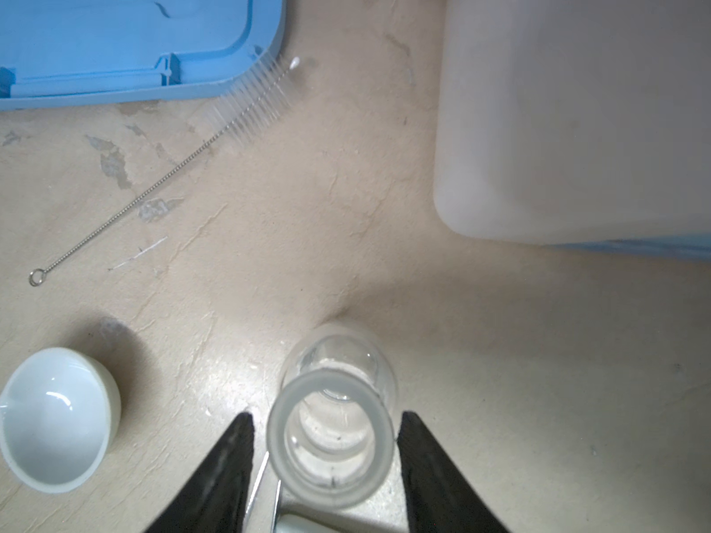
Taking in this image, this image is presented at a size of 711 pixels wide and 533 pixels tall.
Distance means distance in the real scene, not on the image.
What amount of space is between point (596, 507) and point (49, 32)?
0.382 m

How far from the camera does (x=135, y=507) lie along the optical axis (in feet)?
0.511

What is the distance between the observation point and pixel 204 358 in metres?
0.159

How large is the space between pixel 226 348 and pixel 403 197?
0.122m

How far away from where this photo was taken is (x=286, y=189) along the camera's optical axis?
16.3cm

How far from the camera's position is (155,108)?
16.6 cm

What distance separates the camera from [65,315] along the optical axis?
0.527 ft

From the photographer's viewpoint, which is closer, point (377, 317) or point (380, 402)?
point (380, 402)

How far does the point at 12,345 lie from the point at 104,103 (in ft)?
0.480

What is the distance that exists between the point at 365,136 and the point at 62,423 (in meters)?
0.219

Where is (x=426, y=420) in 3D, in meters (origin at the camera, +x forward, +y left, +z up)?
(0.157, -0.035, -0.073)

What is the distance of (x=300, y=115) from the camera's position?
16.4cm

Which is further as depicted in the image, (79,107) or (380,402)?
(79,107)

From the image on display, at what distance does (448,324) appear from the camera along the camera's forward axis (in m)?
0.159

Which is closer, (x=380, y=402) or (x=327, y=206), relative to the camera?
(x=380, y=402)

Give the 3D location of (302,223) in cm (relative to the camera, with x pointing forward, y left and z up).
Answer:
(16.2, 2.9, 2.2)

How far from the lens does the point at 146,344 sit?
0.160 m

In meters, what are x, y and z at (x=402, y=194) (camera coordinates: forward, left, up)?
(0.162, -0.024, 0.036)

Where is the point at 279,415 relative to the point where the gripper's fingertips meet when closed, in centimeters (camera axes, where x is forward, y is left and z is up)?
(-1.4, 1.1, 1.1)

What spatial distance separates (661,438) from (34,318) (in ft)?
1.103

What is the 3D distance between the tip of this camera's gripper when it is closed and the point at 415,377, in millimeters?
76

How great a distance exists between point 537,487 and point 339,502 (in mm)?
126

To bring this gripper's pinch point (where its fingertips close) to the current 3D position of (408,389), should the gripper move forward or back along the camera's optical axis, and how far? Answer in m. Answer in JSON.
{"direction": "forward", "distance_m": 0.064}

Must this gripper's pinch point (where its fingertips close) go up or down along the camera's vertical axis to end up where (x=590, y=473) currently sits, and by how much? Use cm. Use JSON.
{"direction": "down", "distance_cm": 4.3}

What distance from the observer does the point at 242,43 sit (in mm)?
163
